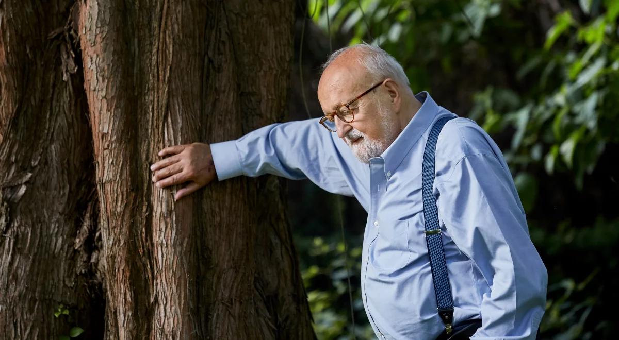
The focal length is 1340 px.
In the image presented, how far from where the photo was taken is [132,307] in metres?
4.86

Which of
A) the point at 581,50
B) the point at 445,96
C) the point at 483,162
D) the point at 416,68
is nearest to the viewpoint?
the point at 483,162

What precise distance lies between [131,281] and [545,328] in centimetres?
482

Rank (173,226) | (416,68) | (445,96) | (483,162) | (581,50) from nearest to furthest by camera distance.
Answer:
1. (483,162)
2. (173,226)
3. (416,68)
4. (581,50)
5. (445,96)

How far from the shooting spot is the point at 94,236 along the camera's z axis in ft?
17.0

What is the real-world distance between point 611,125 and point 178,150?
3.82 metres

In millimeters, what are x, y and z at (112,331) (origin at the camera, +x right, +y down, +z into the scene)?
(-740, 607, 5020)

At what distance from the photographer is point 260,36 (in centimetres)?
552

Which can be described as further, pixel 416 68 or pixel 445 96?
pixel 445 96

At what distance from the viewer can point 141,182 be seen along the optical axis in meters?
4.94

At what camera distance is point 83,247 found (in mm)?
5141

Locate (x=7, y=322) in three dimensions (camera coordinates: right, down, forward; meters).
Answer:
(-1.10, 0.56, 4.88)

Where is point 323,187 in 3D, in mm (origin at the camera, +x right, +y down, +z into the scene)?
(55, 69, 5352)

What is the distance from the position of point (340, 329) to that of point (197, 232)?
540 centimetres

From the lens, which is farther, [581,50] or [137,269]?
[581,50]

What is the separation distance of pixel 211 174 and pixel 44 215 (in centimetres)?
66

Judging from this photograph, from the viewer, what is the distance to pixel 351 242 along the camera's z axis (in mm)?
14281

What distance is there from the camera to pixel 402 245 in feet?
13.7

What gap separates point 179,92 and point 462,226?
4.84ft

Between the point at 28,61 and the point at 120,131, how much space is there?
1.61 ft

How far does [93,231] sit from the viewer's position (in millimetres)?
5184

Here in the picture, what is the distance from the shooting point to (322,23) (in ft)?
31.2
